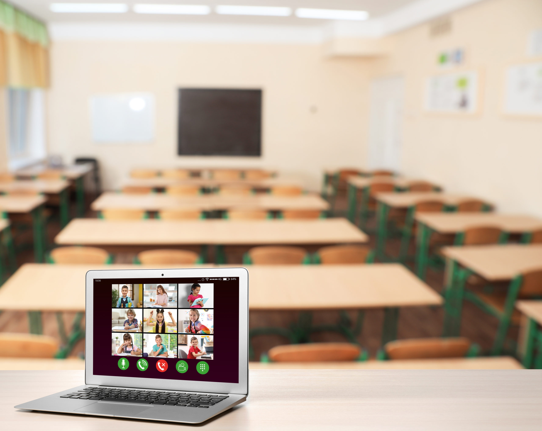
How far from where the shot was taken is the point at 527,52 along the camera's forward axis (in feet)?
18.0

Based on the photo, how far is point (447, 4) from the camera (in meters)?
6.76

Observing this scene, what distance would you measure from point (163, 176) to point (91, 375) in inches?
301

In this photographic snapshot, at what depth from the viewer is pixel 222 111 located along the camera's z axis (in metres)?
10.5

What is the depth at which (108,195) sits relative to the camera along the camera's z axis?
19.5 feet

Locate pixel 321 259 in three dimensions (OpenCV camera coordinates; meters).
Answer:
(0.36, 0.31, 3.75)

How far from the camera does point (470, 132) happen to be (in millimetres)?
6719

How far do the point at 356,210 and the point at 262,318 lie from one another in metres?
5.05

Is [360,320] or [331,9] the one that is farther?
[331,9]

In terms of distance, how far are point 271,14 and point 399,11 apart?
208cm

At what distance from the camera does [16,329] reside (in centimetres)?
397

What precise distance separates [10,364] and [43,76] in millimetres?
8461

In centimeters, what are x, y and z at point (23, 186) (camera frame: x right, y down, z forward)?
(-309, -36, 656)

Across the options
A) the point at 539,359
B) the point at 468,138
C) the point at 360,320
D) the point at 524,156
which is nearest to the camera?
the point at 539,359

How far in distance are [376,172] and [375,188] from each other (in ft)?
6.41

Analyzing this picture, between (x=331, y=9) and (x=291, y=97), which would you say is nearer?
(x=331, y=9)

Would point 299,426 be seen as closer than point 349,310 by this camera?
Yes

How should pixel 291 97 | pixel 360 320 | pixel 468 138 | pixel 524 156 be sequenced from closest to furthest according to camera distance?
1. pixel 360 320
2. pixel 524 156
3. pixel 468 138
4. pixel 291 97

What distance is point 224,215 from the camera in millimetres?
6496

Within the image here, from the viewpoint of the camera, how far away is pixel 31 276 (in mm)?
3094

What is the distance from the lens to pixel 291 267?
132 inches

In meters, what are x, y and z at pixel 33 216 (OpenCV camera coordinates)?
(-2.56, 0.01, 5.68)

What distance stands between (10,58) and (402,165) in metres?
6.53
